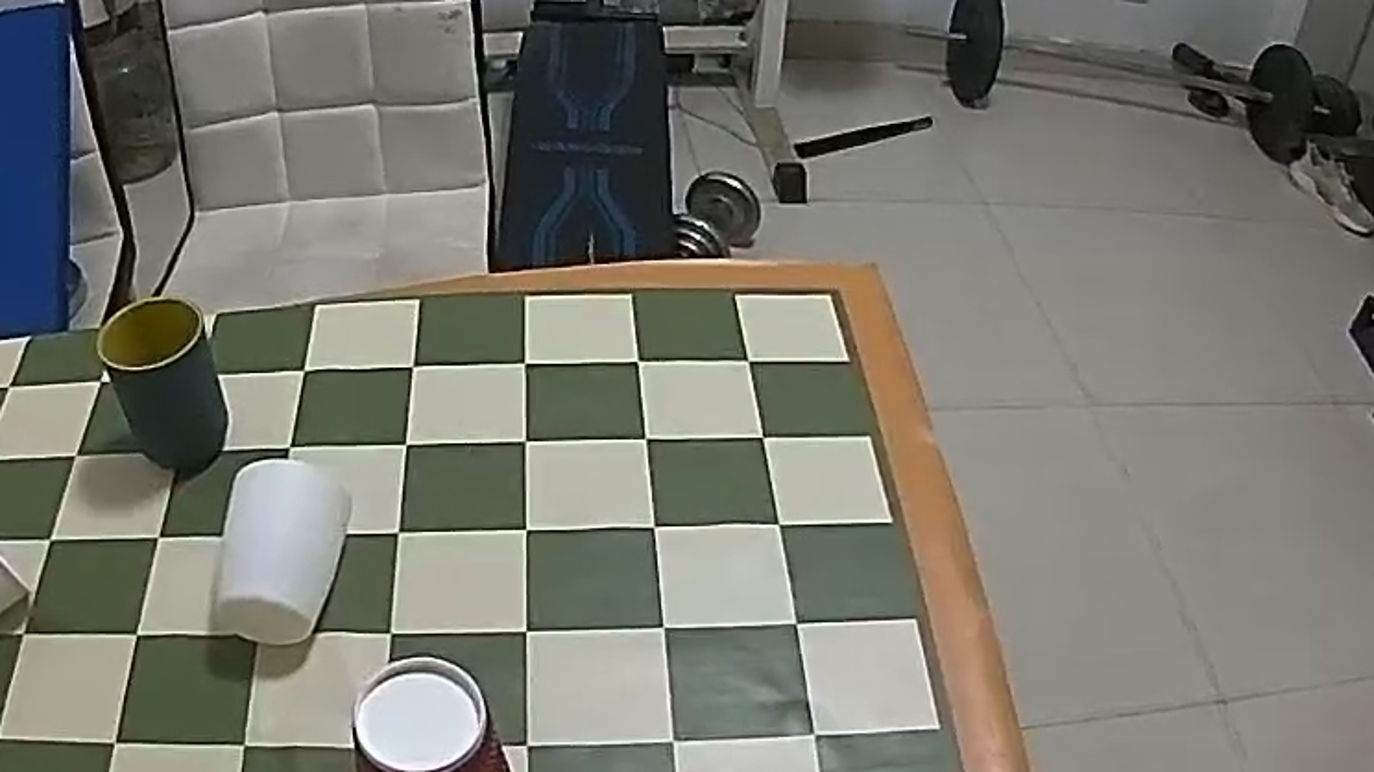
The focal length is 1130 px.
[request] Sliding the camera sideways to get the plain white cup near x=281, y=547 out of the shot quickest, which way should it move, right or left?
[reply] right
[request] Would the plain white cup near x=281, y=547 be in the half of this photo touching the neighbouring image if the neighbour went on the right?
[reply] no
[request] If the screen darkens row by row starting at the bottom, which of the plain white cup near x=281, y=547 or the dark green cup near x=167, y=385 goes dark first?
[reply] the plain white cup
